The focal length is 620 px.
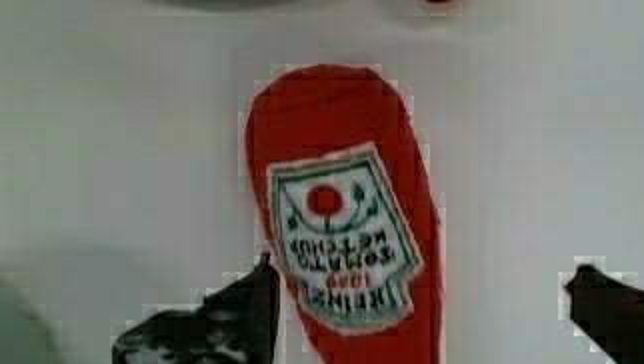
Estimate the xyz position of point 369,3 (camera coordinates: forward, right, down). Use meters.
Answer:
(0.277, 0.021, -0.081)

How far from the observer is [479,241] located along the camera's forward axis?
0.273 meters

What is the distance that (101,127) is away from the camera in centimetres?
27.1

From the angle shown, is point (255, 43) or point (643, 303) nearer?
point (643, 303)

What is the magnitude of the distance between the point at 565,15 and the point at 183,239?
197 mm

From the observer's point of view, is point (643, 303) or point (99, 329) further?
point (99, 329)

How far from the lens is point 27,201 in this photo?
268 mm

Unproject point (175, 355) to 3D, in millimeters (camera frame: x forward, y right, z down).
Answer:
(107, -25, 30)

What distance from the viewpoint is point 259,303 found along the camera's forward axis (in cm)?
13.0

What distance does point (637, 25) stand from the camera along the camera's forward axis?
0.280m

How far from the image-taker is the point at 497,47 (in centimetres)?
27.7

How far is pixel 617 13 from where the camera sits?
11.03 inches

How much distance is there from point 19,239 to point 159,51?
0.103 meters

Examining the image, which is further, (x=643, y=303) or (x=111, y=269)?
(x=111, y=269)

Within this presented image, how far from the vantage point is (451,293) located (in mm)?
271

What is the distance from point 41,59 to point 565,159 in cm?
23.7

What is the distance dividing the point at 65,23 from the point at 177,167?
0.082 m

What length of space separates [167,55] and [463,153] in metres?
0.139

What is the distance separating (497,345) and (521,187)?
0.069m

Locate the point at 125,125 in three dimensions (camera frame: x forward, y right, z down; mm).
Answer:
(272, -88, -25)

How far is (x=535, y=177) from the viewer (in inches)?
10.85
